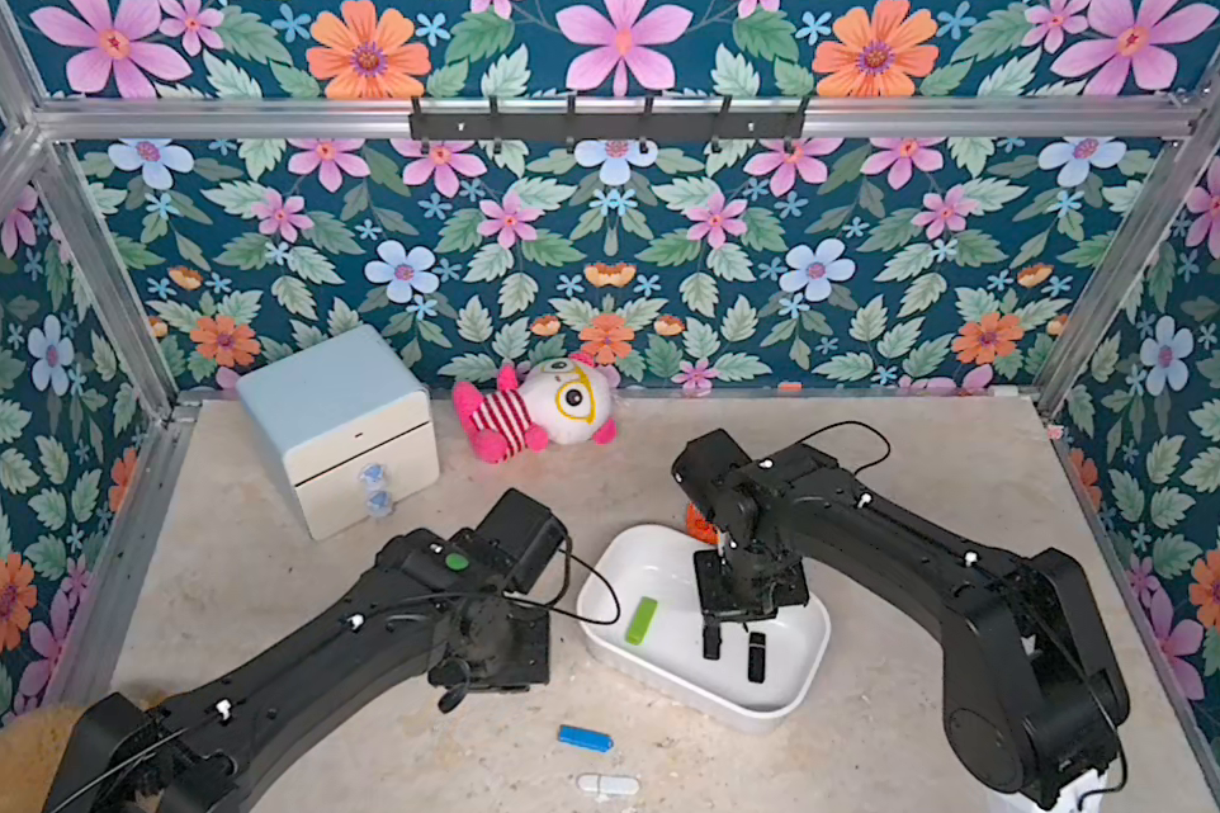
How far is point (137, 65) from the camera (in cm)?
92.6
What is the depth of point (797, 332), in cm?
120.2
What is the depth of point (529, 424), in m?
1.123
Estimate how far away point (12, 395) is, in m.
0.958
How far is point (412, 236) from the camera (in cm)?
109.1
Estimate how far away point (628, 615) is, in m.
1.012
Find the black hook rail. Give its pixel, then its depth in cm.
(571, 126), 94.1 cm
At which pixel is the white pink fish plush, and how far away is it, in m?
(543, 405), 1.119 m
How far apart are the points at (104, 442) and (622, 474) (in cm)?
64.0
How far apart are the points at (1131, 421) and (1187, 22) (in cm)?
43.4
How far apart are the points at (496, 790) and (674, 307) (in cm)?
61.5
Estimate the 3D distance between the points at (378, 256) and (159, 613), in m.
0.478
